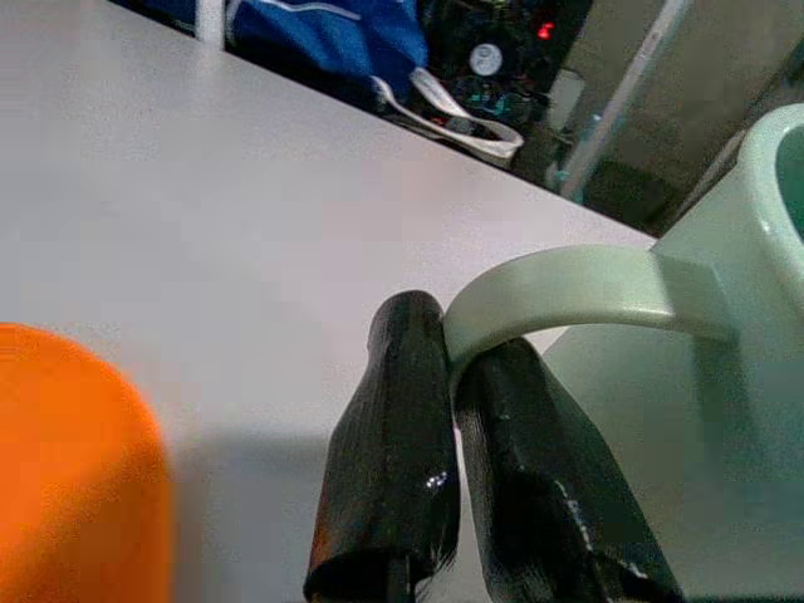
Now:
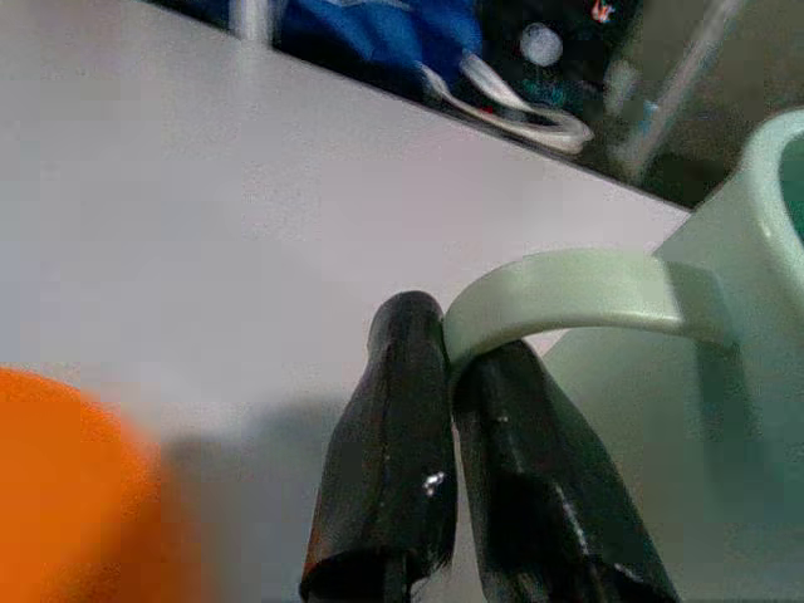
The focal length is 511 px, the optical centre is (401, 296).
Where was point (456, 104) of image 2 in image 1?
[406, 114]
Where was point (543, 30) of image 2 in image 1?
[484, 42]
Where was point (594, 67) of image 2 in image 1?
[535, 80]
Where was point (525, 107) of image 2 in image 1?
[470, 117]
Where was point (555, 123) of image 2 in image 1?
[495, 133]
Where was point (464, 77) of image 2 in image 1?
[412, 87]
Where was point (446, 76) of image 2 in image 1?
[395, 85]
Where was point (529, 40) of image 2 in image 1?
[471, 52]
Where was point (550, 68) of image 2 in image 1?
[491, 79]
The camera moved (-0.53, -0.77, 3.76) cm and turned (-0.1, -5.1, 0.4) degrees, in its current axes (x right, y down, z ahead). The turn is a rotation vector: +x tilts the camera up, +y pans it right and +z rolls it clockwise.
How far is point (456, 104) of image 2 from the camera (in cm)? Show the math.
Same point in image 1: (406, 114)
Lens distortion: small
With the camera's turn undone = (406, 114) rotated by (0.1, 5.1, -0.4) degrees = (450, 112)
Shift in y = 112 - 104 = 8 px, too small to triangulate
Depth by eye ≈ 55.7 cm
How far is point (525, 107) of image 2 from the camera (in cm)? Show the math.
Same point in image 1: (470, 117)
Lens distortion: small
With the camera's turn undone = (470, 117) rotated by (0.1, 5.1, -0.4) degrees = (516, 112)
Shift in x = 516 - 525 = -9 px, too small to triangulate
Depth by eye ≈ 59.3 cm
